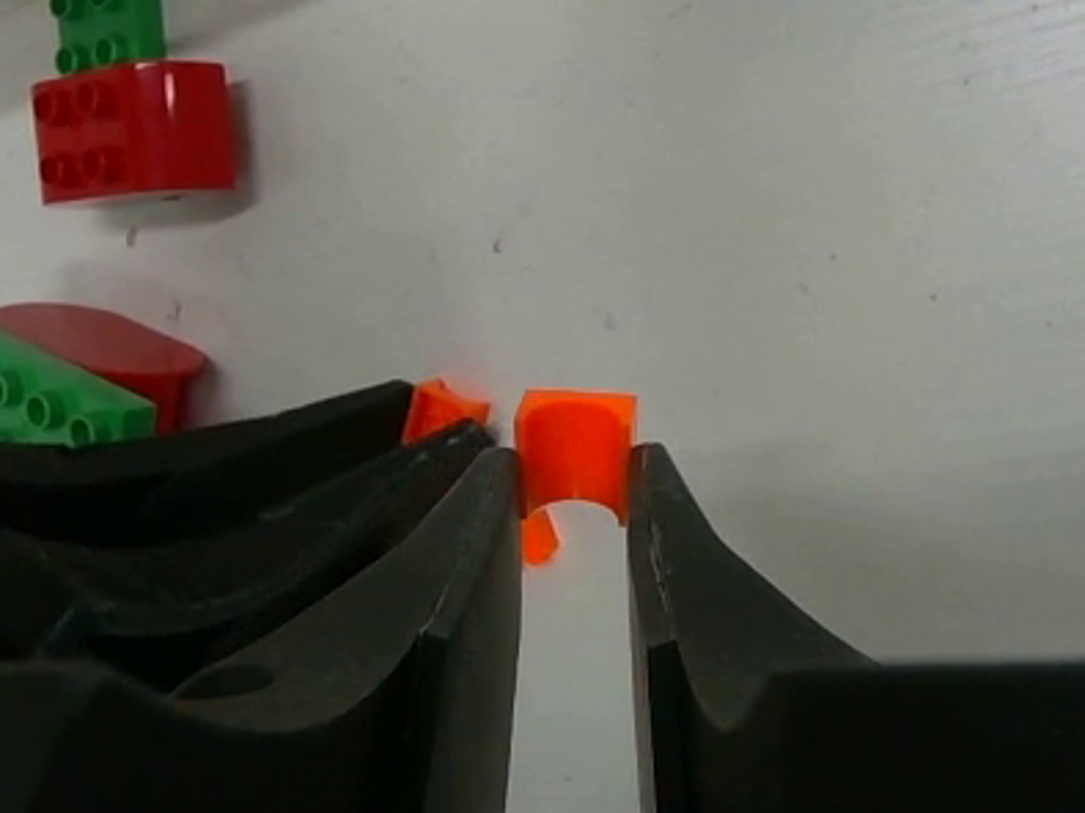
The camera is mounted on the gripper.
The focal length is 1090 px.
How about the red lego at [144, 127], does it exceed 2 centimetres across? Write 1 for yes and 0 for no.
1
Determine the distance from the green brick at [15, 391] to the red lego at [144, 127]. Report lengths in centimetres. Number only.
7
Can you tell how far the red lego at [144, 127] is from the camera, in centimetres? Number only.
26
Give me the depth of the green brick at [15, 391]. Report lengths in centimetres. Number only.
26
